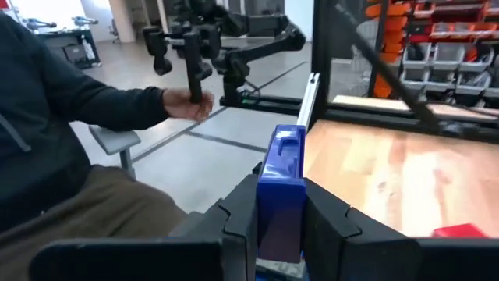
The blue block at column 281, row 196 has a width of 1.6 cm.
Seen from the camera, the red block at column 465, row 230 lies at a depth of 25.6 cm.
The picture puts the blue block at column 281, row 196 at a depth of 8.3 cm.
